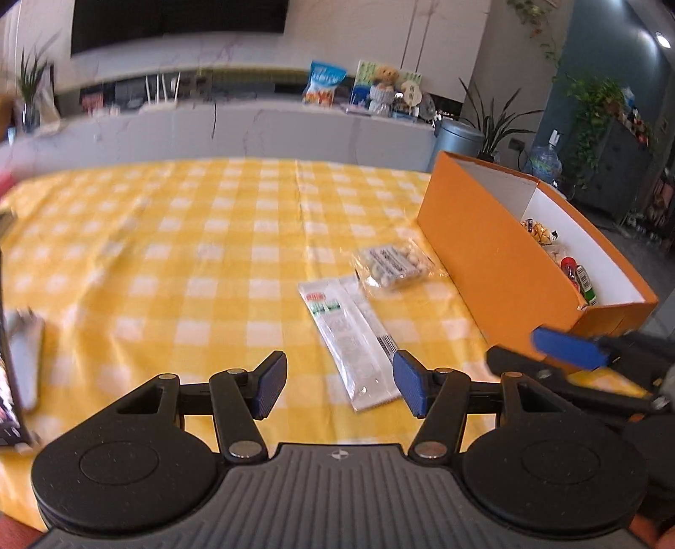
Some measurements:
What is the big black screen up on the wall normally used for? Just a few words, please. Watching videos or TV
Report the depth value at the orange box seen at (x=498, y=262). ~27.4 centimeters.
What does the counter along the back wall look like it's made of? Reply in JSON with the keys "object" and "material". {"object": "back counter", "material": "marble or marble-look stone"}
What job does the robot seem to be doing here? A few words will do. Apparently moving packaged items into a box
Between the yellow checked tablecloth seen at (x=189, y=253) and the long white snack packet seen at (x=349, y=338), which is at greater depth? The yellow checked tablecloth.
